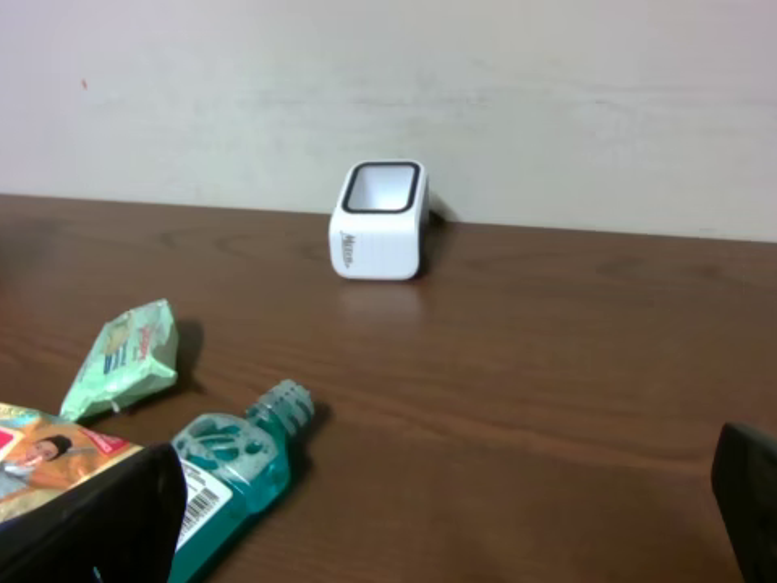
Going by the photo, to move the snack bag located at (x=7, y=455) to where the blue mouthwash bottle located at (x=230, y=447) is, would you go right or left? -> right
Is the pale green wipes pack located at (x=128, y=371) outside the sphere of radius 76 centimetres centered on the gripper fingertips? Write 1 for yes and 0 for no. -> 0
